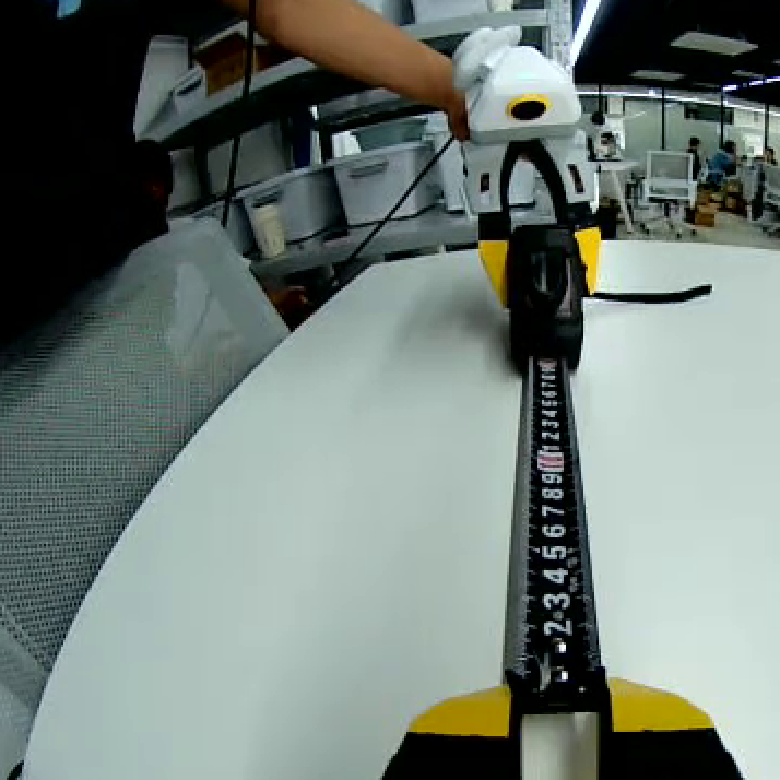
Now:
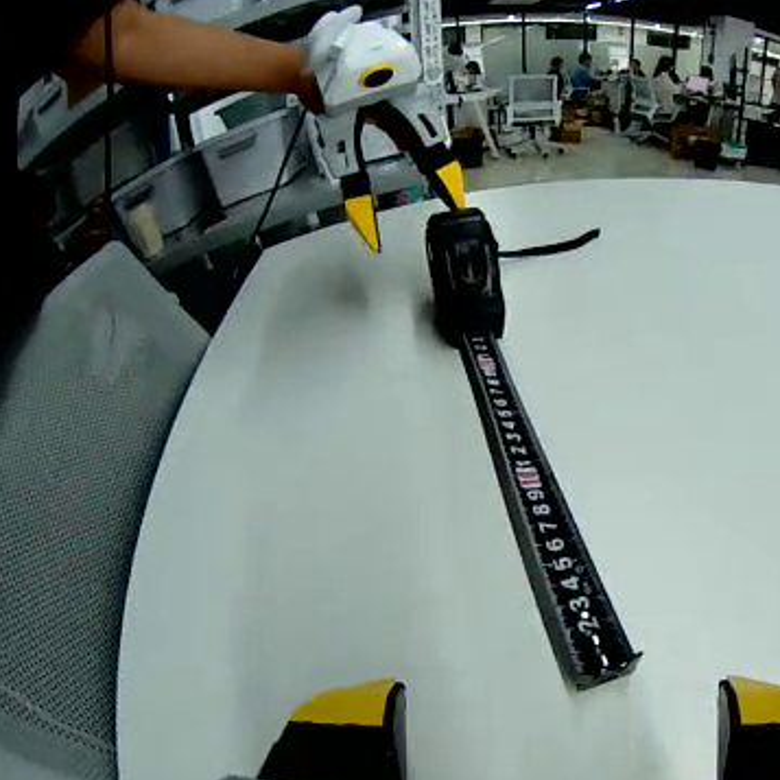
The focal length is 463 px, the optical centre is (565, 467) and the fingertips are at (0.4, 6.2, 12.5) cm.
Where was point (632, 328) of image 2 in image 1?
[732, 385]
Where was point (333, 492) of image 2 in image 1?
[342, 499]
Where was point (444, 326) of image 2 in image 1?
[516, 350]
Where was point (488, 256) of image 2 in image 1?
[569, 272]
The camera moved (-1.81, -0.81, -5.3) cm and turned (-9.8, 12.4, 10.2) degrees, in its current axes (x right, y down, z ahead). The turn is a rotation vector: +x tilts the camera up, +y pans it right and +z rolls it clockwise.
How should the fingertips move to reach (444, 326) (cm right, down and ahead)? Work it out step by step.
Same point in image 1: (516, 350)
Lens distortion: too large to triangulate
Estimated depth: about 31.5 cm
Right of the camera: about -8.7 cm
Down from the camera: about -10.2 cm
From the fingertips = (right, down, depth) - fingertips = (-8.7, -10.2, 31.5) - (0.4, 6.2, 12.5) = (-9.1, -16.4, 19.0) cm
Between the fingers? no
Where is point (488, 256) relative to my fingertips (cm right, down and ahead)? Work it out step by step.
Same point in image 1: (569, 272)
Lens distortion: too large to triangulate
Estimated depth: about 27.9 cm
Right of the camera: about -5.0 cm
Down from the camera: about -13.9 cm
From the fingertips = (right, down, depth) - fingertips = (-5.0, -13.9, 27.9) - (0.4, 6.2, 12.5) = (-5.4, -20.1, 15.4) cm
Between the fingers? no
